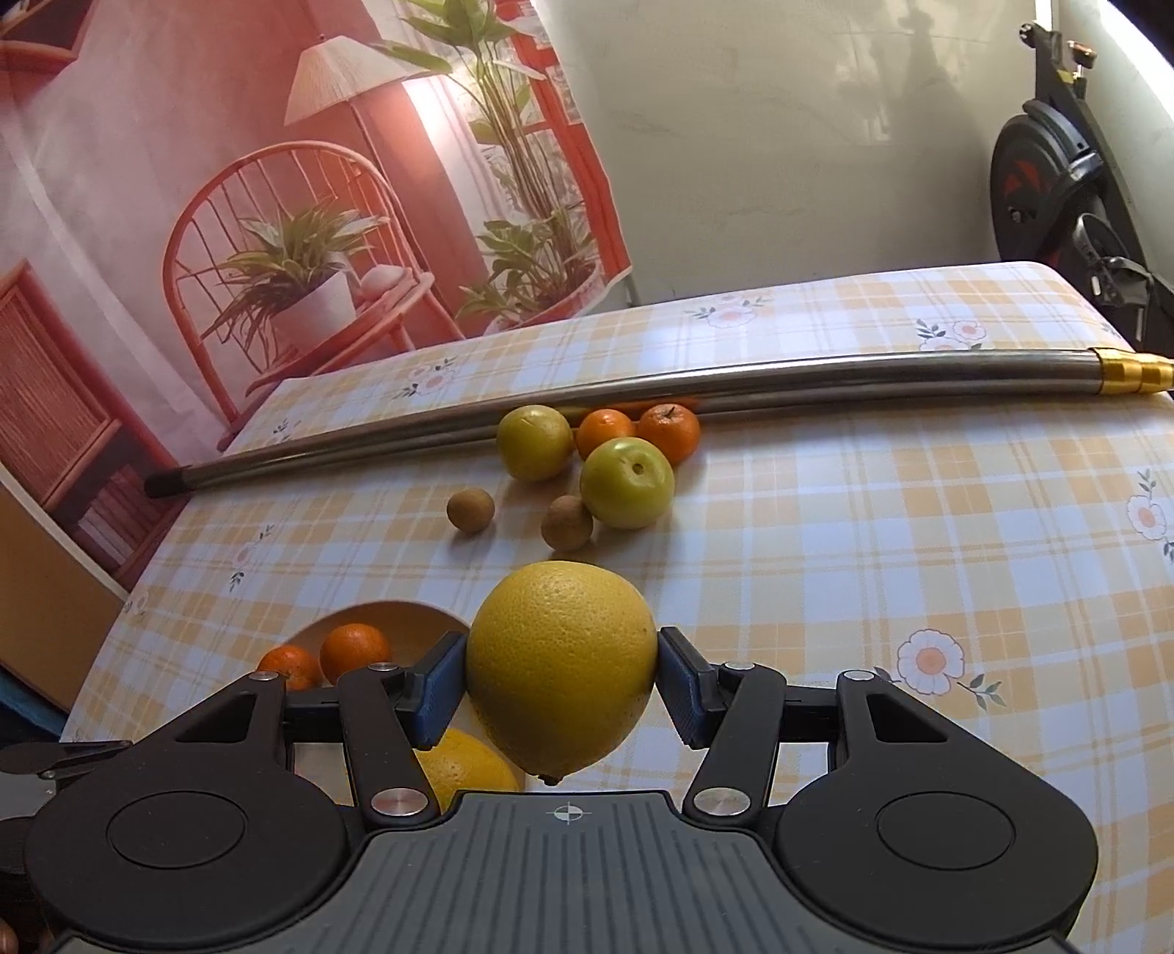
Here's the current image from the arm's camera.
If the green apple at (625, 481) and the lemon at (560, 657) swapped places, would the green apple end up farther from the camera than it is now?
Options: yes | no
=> no
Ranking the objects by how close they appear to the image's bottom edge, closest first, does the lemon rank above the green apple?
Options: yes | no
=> yes
